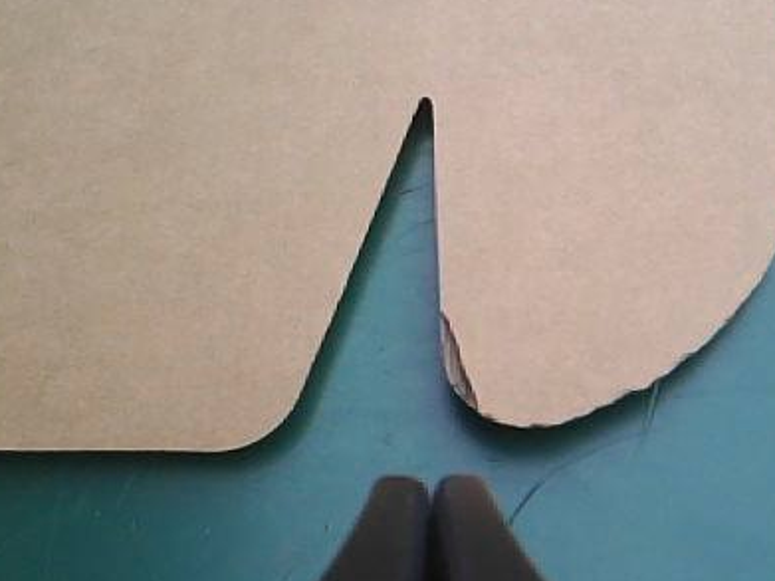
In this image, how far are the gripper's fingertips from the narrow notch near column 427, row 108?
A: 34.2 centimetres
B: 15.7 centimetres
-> B: 15.7 centimetres
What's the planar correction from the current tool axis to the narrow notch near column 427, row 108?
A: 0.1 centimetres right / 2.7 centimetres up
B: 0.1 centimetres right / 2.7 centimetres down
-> A: 0.1 centimetres right / 2.7 centimetres up
